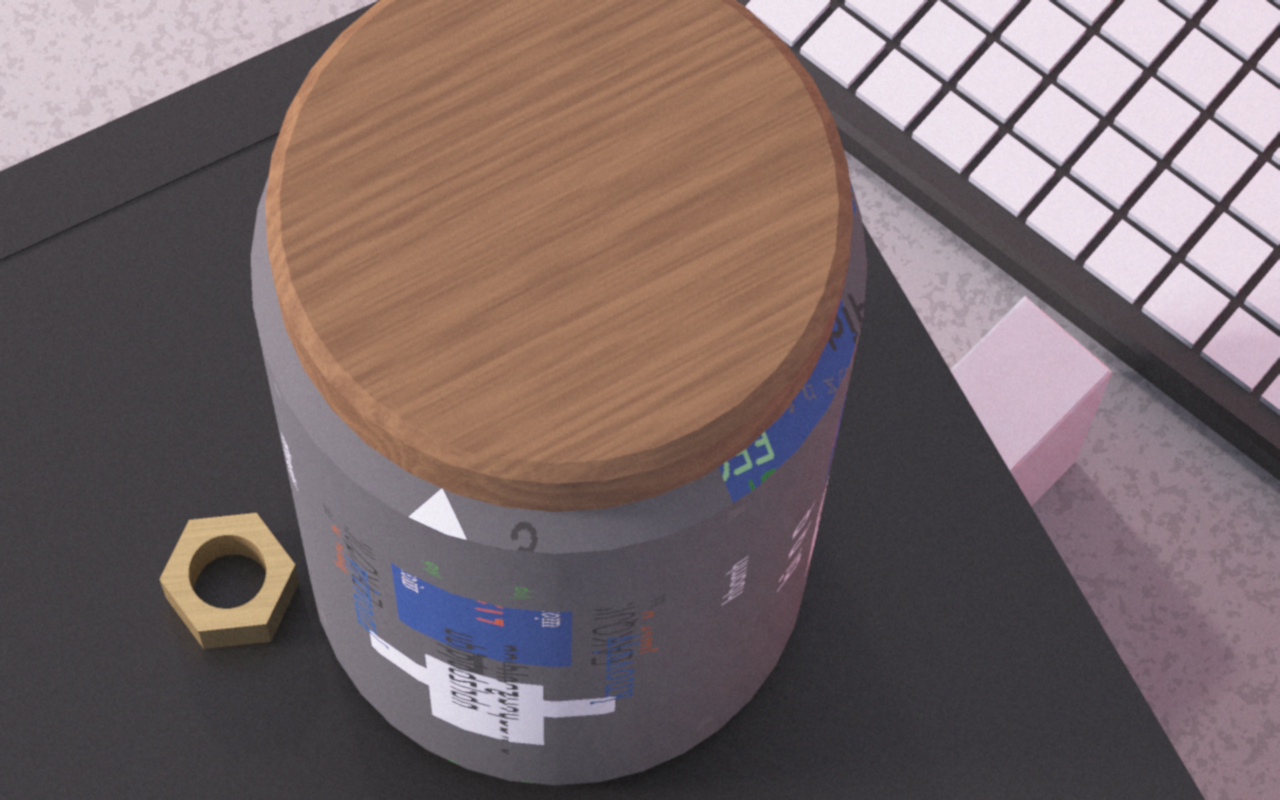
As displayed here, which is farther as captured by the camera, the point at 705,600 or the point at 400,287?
the point at 705,600

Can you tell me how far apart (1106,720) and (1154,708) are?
12.30 inches

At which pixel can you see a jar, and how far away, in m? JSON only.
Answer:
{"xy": [558, 366], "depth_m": 0.448}

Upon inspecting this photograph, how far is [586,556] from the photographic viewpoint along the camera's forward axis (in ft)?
1.52

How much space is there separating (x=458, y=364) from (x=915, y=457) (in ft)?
0.55

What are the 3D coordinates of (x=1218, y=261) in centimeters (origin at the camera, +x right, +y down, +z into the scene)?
(15.0, -3.6, 91.6)

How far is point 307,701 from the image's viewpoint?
22.90 inches

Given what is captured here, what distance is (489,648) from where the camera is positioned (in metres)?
0.51

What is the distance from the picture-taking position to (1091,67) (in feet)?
3.07

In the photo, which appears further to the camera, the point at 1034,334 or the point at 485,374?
the point at 1034,334

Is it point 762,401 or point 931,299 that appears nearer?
point 762,401

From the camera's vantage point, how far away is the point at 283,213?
455 mm

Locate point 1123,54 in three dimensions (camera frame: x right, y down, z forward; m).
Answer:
(0.129, -0.092, 0.940)

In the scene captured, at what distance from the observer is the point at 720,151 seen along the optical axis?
0.46 m

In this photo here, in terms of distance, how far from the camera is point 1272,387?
2.966ft

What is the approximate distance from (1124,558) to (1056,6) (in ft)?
0.50

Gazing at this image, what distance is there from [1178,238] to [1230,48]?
5.9 cm

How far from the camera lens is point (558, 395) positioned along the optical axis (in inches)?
17.59
